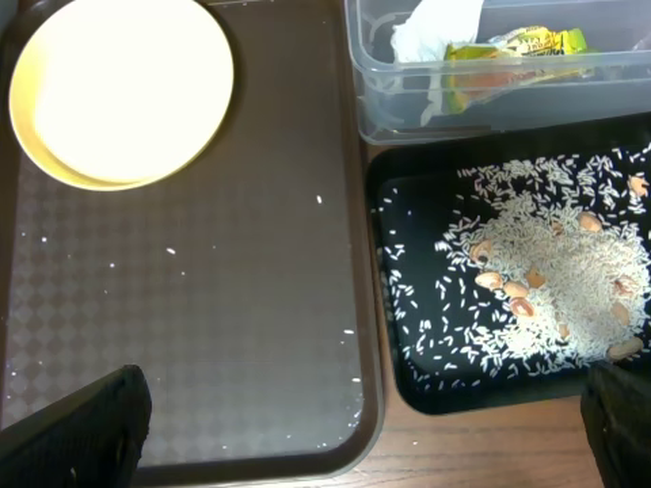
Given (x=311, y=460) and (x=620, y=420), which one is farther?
(x=311, y=460)

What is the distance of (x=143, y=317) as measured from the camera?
13.71 inches

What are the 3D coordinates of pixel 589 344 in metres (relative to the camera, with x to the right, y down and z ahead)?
(0.196, 0.075, 0.312)

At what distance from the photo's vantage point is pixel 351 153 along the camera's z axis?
35.5 centimetres

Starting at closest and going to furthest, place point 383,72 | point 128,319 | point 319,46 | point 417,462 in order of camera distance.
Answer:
1. point 383,72
2. point 417,462
3. point 128,319
4. point 319,46

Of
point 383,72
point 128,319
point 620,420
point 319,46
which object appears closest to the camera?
point 620,420

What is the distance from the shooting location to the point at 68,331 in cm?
35.1

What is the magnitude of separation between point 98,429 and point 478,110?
1.045 feet

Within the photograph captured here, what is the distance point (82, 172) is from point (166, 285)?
4.77 inches

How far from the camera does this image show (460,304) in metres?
0.33

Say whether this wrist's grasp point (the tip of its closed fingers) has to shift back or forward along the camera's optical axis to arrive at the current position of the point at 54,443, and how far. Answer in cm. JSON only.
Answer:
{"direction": "back", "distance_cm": 2.0}

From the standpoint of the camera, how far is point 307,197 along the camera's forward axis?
1.165 ft

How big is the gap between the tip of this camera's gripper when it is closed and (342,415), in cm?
24.3

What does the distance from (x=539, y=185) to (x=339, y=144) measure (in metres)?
0.16

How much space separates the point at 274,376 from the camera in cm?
33.0

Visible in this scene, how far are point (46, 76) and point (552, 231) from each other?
439mm

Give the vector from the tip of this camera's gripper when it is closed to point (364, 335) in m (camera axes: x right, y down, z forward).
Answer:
(0.023, 0.034, 0.233)

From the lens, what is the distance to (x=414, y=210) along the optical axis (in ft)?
1.13

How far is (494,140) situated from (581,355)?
0.17 m

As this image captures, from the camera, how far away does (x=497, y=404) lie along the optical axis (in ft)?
0.96

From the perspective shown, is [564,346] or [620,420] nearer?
[620,420]

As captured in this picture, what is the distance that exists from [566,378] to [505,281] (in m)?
0.08

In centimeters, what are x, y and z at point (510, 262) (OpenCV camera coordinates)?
(14.3, 1.4, 32.9)

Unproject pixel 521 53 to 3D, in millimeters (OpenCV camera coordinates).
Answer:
(155, -151, 336)

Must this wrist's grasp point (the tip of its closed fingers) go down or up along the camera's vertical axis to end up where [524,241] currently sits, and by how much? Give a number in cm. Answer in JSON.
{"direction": "up", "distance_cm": 3.6}

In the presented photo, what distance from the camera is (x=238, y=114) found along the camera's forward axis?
1.233ft
